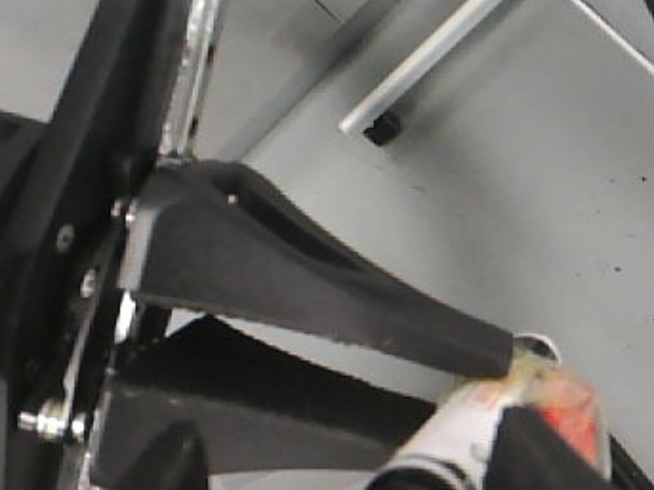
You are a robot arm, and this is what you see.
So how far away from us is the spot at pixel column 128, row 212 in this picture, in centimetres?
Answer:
17.2
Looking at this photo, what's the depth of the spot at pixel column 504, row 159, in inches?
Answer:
49.7
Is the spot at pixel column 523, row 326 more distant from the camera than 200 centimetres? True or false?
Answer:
False.
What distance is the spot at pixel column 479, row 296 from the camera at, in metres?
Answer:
1.229
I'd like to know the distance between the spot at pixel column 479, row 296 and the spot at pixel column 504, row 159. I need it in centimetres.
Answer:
19.2
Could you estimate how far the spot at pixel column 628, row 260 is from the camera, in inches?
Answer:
45.1
